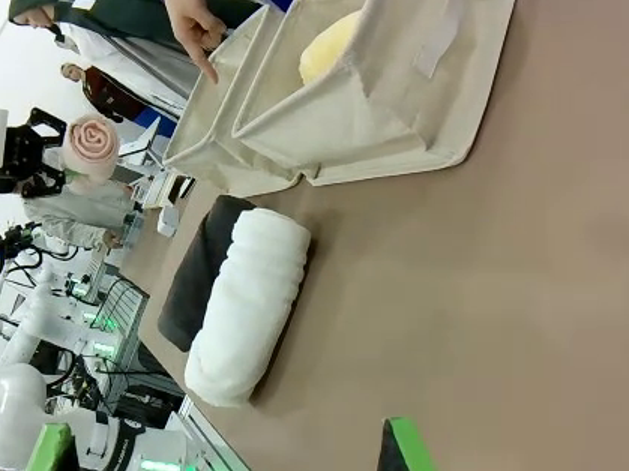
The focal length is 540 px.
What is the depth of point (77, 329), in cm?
207.0
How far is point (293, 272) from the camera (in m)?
0.560
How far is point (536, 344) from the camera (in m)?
0.287
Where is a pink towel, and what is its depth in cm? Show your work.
Position in the image: (92, 143)
Endpoints: (84, 174), (100, 116)
Size in the image = √((100 - 84)² + (174 - 116)²) = 60 px
True size ≈ 8.2 cm
Depth = focal length · true size / size in the image = 540 · 8.2 / 60 = 73.8 cm
